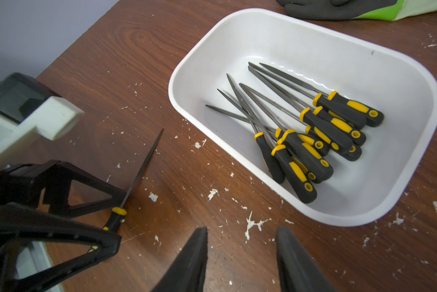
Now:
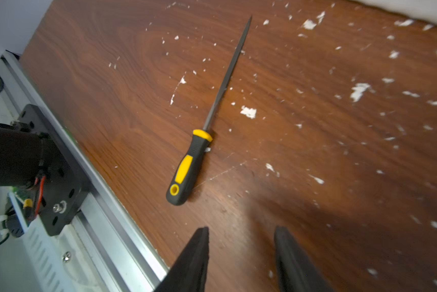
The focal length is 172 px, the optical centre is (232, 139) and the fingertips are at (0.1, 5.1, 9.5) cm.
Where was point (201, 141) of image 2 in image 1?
[117, 216]
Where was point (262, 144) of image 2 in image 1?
[156, 221]
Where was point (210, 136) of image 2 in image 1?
[125, 212]
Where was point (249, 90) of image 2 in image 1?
[157, 181]
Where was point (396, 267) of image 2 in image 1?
out of view
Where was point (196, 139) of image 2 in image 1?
[113, 214]
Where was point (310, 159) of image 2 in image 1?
[179, 234]
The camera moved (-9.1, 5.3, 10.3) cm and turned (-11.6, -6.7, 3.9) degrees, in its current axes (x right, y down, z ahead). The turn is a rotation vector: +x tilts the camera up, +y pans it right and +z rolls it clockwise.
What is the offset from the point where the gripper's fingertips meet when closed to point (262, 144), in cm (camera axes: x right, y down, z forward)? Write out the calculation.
Match in image 1: (156, 221)
Lens distortion: small
Without the rotation = (156, 221) rotated by (11.6, 6.7, -3.9) degrees = (187, 183)
Parallax in x = 187 − 262 = -75 px
Pixels from centre = 187 − 232 = -45 px
Depth = (focal length × move right − pixels from centre × move ahead) ÷ parallax = (172 × (-9.1) − (-45) × 10.3) ÷ (-75) = (-1565.2 − (-463.5)) ÷ (-75) = -1101.7 ÷ (-75) = 14.7 cm
Right of the camera = (x − centre x) × depth ÷ focal length = (262 − 232) × 14.7 ÷ 172 = 2.6 cm
Down from the camera = (y − centre y) × depth ÷ focal length = (144 − 139) × 14.7 ÷ 172 = 0.4 cm
Offset = (right, down, depth) − fingertips = (2.6, 0.4, 14.7) − (0.1, 5.1, 9.5) = (2.5, -4.7, 5.2) cm
Is that point where the fingertips would close? no
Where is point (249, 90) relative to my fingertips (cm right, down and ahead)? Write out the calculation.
Match in image 1: (157, 181)
Lens distortion: small
Without the rotation = (157, 181) rotated by (11.6, 6.7, -3.9) degrees = (183, 148)
Parallax in x = 183 − 249 = -66 px
Pixels from centre = 183 − 232 = -49 px
Depth = (focal length × move right − pixels from centre × move ahead) ÷ parallax = (172 × (-9.1) − (-49) × 10.3) ÷ (-66) = (-1565.2 − (-504.7)) ÷ (-66) = -1060.5 ÷ (-66) = 16.1 cm
Right of the camera ≈ 1.6 cm
Down from the camera ≈ -4.3 cm
Offset = (right, down, depth) − fingertips = (1.6, -4.3, 16.1) − (0.1, 5.1, 9.5) = (1.5, -9.4, 6.6) cm
Is that point where the fingertips would close? no
